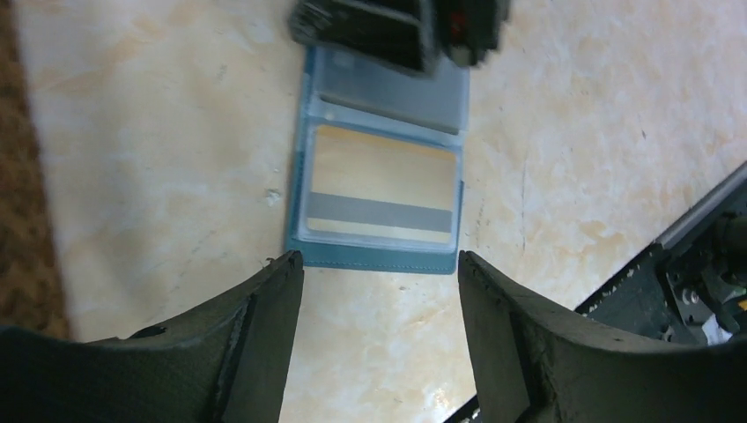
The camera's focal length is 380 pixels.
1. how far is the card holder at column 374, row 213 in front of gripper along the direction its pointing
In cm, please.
About 5.3 centimeters
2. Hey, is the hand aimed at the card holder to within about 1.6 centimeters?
No
